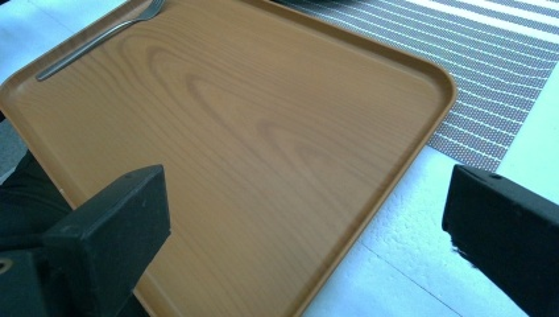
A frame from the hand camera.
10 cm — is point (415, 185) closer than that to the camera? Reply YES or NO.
NO.
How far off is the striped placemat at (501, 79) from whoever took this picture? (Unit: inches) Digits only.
9.0
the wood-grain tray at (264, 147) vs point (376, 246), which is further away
wood-grain tray at (264, 147)
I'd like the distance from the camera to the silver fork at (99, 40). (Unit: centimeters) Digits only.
33.5
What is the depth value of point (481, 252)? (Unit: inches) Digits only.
3.1
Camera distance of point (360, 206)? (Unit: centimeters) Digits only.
18.9
